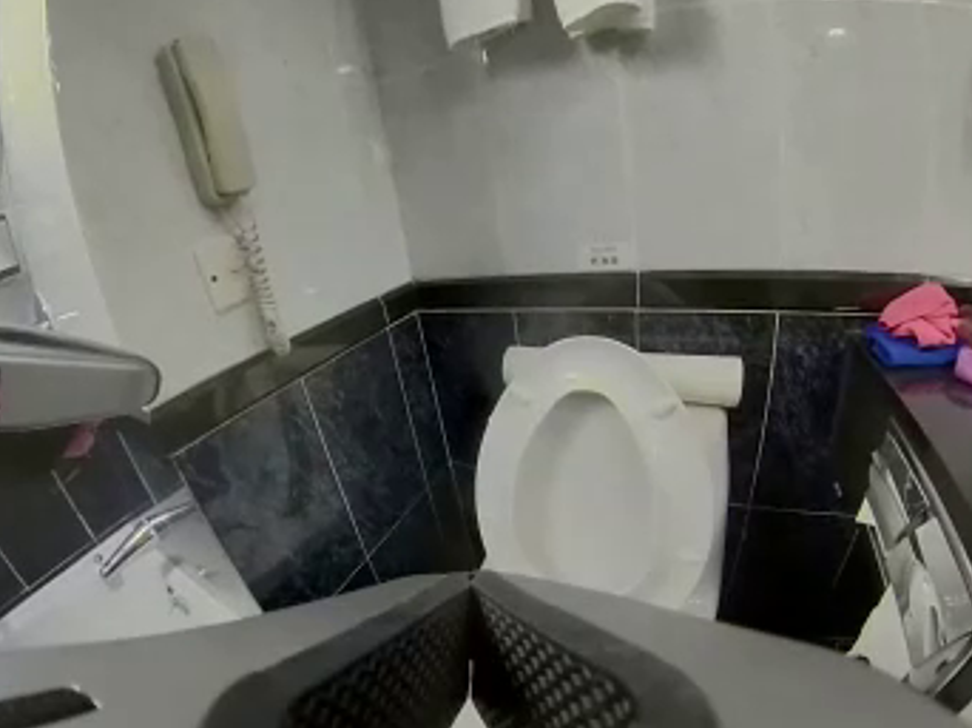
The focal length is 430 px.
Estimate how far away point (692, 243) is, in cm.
62.1
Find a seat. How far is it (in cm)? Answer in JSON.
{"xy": [603, 462], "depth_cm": 59.6}
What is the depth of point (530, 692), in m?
0.076
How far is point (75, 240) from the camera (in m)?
0.371
